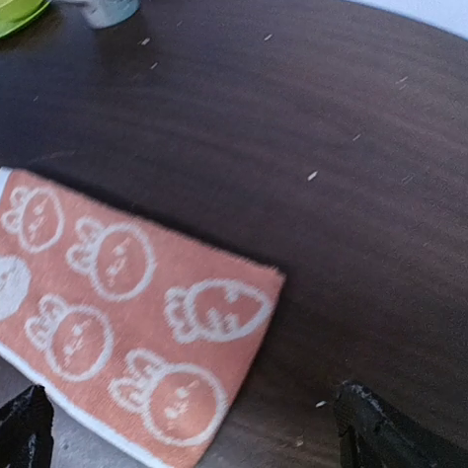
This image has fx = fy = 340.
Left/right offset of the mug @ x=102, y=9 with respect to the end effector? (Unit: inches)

Left: 4.5 inches

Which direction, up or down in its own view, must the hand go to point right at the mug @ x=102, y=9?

Up

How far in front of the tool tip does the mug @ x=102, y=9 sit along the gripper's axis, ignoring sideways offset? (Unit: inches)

14.6 inches

